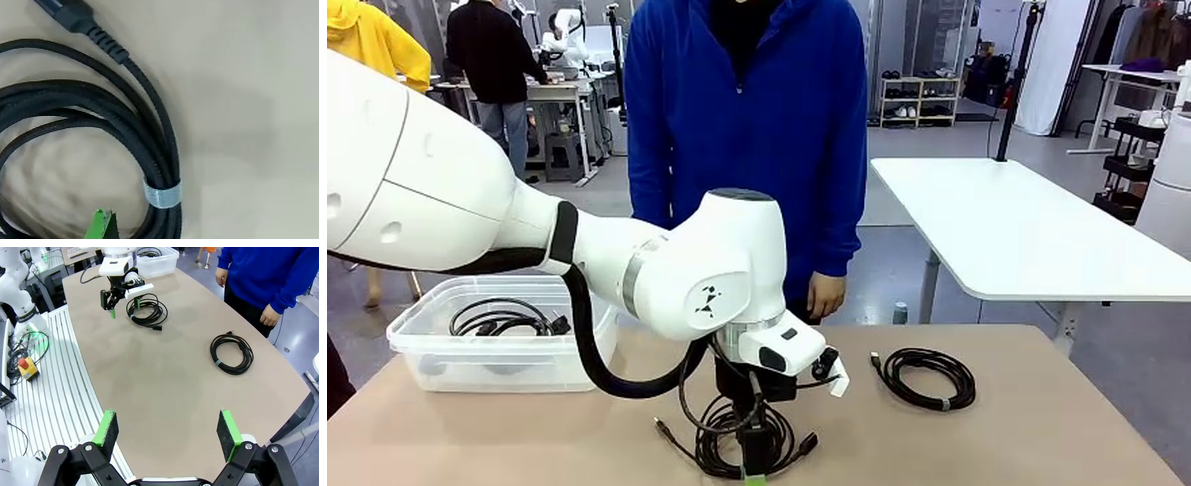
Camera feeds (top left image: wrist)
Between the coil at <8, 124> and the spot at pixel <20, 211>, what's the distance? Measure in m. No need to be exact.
0.07 m
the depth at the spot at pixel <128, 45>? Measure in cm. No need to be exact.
17 cm
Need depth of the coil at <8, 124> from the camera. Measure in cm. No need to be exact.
17 cm
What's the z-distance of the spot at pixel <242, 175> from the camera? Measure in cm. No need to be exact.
19 cm
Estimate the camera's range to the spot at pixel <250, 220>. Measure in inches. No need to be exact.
8 in
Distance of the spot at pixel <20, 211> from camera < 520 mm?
yes
